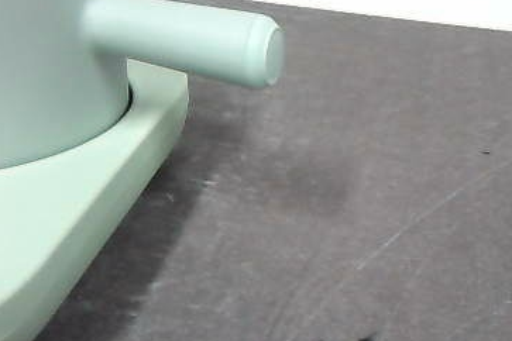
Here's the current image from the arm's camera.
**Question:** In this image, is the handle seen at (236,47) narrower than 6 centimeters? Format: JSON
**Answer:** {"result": true}

